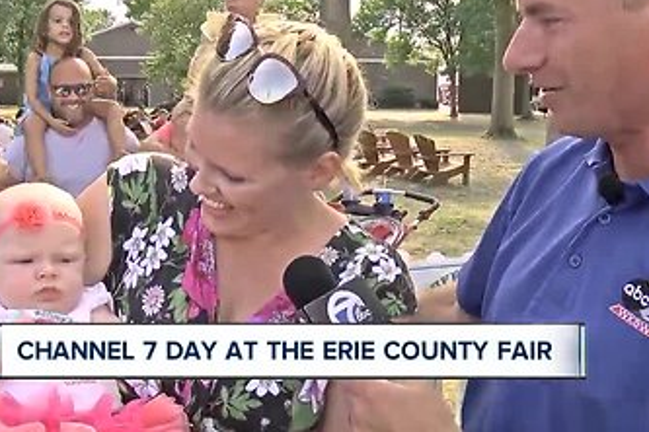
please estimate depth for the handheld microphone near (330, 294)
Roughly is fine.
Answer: 1.87 metres.
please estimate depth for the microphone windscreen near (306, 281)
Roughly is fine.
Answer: 2.07 metres.
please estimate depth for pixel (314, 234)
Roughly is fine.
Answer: 2.37 metres.
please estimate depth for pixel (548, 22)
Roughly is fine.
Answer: 1.85 metres.
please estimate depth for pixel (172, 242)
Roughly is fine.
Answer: 2.35 metres.
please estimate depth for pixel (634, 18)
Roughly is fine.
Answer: 1.83 metres.
